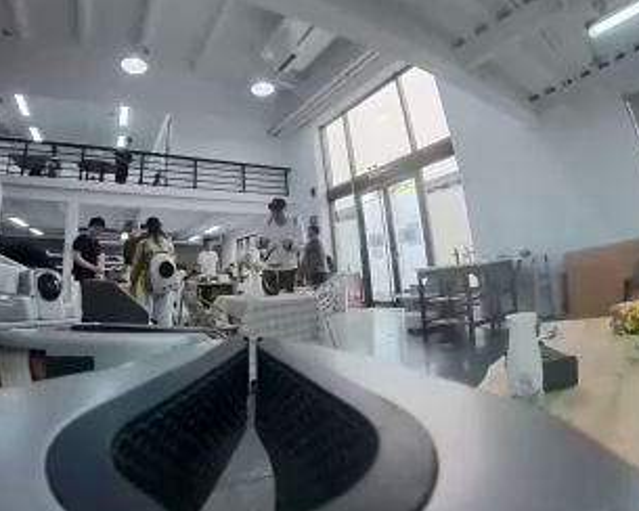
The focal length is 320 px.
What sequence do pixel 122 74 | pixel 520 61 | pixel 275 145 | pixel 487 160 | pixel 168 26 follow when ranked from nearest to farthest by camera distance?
1. pixel 520 61
2. pixel 487 160
3. pixel 168 26
4. pixel 122 74
5. pixel 275 145

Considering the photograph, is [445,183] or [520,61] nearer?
[520,61]

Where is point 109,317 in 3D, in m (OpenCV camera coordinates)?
(-0.986, 0.339, 1.343)

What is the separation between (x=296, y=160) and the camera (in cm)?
801.2

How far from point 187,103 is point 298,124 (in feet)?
9.570

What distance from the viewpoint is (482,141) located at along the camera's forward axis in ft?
13.643

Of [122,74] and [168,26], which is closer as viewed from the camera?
[168,26]

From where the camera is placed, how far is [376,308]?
20.894 ft

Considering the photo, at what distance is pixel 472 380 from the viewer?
89.87 inches

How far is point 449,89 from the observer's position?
441.8 centimetres

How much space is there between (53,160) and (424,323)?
7479 mm

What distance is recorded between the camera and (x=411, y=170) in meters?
5.605

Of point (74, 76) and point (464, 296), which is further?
point (74, 76)

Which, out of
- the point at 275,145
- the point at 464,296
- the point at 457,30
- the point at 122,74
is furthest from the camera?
the point at 275,145

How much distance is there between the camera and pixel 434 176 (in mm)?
5278

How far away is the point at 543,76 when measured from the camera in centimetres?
294.0

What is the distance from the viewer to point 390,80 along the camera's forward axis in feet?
18.977

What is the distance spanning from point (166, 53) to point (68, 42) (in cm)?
255.4

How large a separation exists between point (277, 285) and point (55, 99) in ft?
24.035

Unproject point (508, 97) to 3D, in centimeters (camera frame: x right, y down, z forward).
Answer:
(208.5, -157.0, 295.8)

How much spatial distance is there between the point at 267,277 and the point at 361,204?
4309 mm

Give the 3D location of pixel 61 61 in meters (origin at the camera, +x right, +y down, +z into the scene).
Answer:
(-5.937, -4.318, 4.930)

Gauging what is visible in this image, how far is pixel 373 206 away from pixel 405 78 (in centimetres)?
260.5
